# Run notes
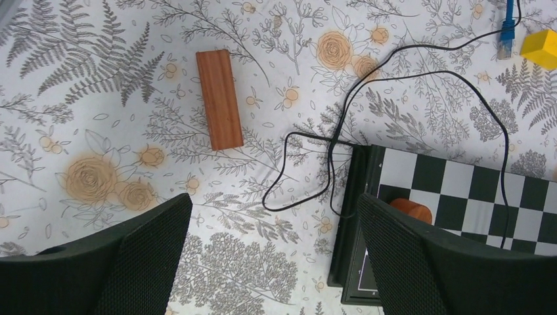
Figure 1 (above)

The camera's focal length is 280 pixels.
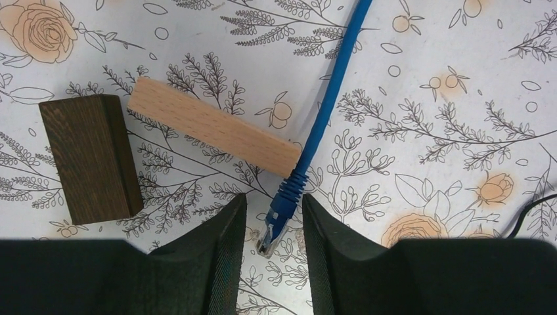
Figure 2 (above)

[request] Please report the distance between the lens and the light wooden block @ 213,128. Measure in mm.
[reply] 120 mm
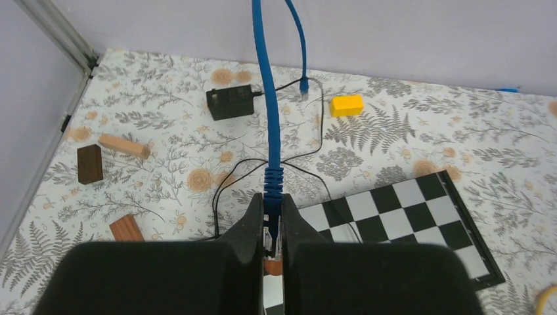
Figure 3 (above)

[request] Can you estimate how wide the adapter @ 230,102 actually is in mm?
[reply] 47 mm
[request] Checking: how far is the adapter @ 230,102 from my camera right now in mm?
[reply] 447 mm
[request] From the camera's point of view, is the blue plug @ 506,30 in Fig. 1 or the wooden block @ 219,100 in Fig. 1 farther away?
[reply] the blue plug
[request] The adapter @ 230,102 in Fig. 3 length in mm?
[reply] 71 mm
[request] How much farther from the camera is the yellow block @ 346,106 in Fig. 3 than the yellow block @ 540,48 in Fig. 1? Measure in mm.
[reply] 147 mm
